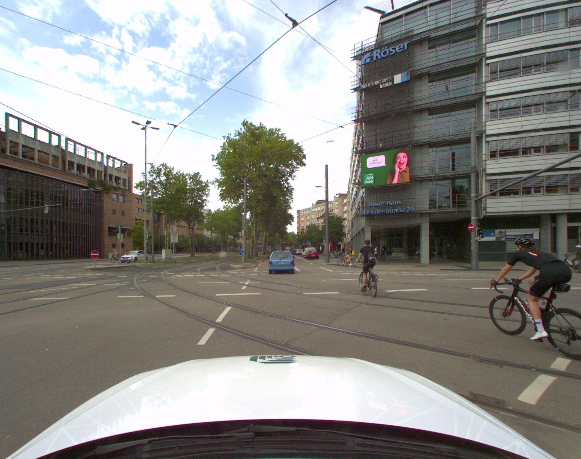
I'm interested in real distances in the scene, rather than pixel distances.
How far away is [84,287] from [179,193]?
28647 millimetres

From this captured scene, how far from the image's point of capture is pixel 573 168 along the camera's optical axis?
2466 cm

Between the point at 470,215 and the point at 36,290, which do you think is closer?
the point at 36,290

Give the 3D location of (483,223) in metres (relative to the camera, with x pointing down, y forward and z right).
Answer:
(-0.41, 27.20, 17.51)

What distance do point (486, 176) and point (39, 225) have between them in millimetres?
52733

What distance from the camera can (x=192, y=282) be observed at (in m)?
12.8

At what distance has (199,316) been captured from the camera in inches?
250

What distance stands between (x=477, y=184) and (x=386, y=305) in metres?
20.2

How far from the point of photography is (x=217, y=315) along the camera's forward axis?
6489mm

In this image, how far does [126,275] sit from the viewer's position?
1687 cm

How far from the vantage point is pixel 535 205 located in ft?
80.1

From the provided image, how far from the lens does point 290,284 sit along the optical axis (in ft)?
41.0

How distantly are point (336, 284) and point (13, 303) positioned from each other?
11.4m

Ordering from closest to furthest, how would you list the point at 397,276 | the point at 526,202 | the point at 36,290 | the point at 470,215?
the point at 36,290, the point at 397,276, the point at 526,202, the point at 470,215

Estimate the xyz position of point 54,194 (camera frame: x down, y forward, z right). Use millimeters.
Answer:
(-5019, 38428, -34504)

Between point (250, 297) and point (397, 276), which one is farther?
point (397, 276)

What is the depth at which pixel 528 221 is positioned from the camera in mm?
26387

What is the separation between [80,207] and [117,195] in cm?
1133

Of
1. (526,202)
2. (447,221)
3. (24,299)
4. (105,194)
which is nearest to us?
(24,299)

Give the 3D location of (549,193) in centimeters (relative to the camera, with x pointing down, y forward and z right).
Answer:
(-273, 2445, 2059)

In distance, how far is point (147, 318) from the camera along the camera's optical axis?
6044mm

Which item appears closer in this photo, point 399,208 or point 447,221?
point 399,208

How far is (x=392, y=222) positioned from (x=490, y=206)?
25.2ft
